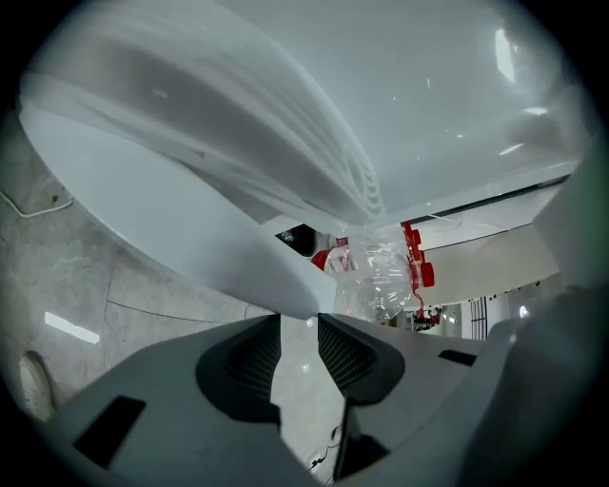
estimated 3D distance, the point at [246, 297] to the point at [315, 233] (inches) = 14.6
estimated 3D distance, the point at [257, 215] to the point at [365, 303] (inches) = 12.9
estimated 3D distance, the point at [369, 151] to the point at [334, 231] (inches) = 2.8
